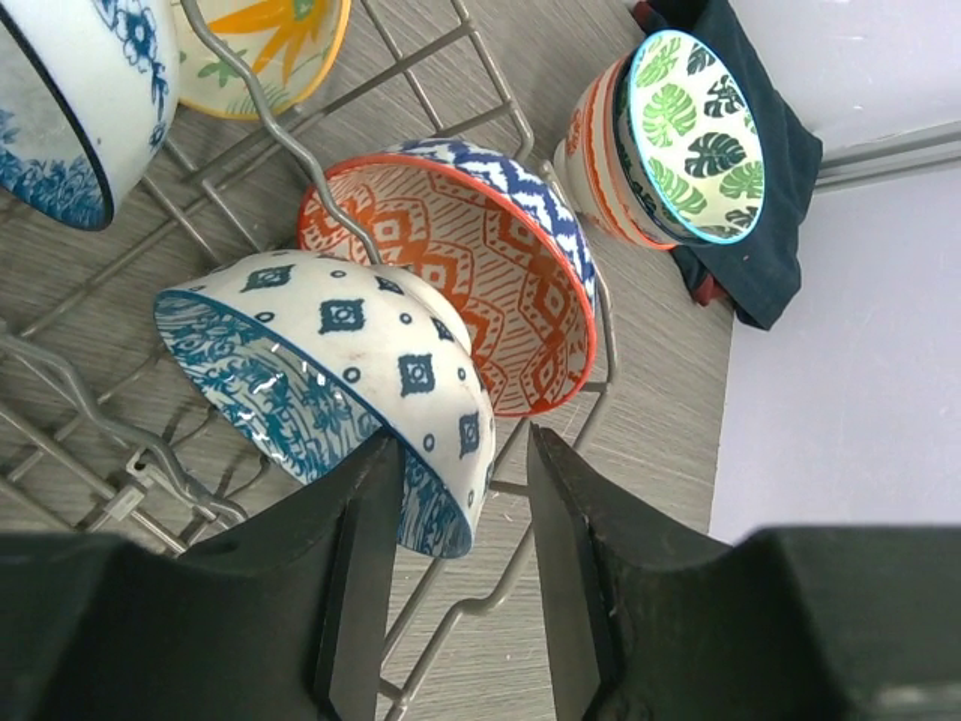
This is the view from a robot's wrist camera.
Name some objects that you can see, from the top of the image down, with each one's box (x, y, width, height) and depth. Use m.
metal dish rack: [0, 0, 617, 721], 0.207 m
yellow floral bowl: [171, 0, 179, 120], 0.183 m
dark cloth: [634, 0, 189, 329], 0.513 m
green leaf patterned bowl: [614, 30, 152, 215], 0.376 m
red patterned bowl: [299, 153, 297, 263], 0.244 m

